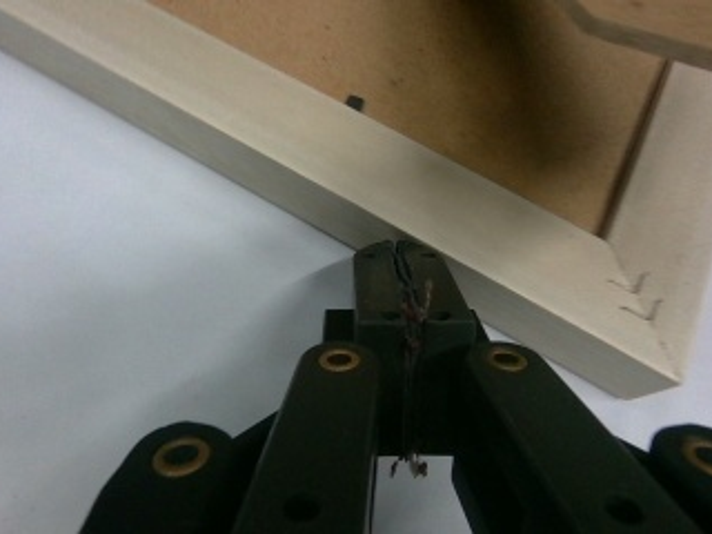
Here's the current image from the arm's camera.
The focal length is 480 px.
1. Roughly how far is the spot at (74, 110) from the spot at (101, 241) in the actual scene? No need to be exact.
Roughly 2 inches.
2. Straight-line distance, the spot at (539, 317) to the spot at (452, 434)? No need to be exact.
Roughly 2 inches.
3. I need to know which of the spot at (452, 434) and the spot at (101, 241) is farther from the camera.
The spot at (101, 241).
